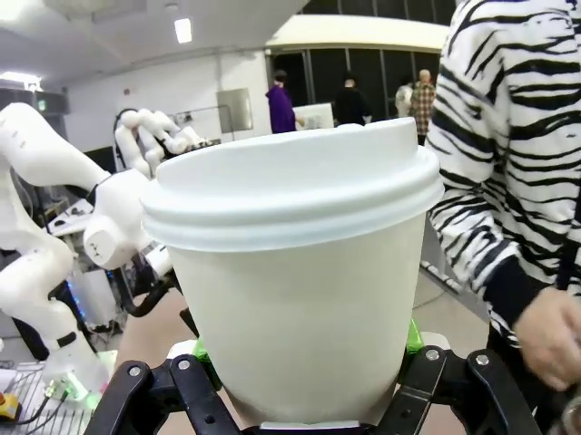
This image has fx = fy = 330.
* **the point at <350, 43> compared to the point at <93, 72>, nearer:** The point at <93, 72>.
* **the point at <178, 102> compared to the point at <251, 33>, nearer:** The point at <251, 33>.
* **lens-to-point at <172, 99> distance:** 5.65 metres.
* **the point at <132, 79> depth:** 5.36 metres.
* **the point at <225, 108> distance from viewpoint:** 5.90 metres.
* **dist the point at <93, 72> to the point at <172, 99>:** 1.65 metres.
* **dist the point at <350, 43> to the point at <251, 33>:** 2.22 metres.
